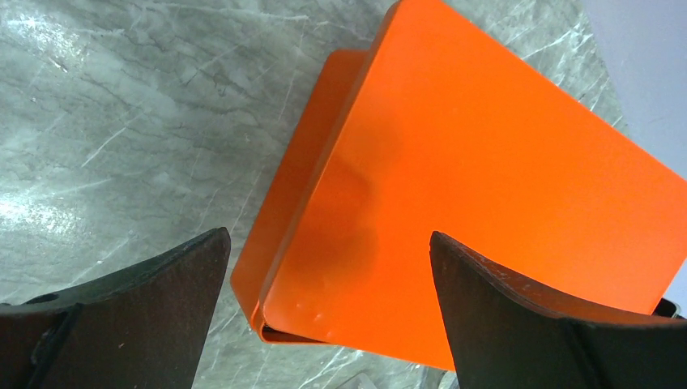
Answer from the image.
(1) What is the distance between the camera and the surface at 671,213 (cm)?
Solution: That's 26.8 centimetres.
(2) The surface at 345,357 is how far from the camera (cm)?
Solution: Close to 37.0 centimetres.
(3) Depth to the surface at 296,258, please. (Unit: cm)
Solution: Looks like 18.3 centimetres.
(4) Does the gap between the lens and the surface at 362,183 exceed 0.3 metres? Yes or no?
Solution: No
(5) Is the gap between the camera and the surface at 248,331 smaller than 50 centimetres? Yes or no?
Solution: Yes
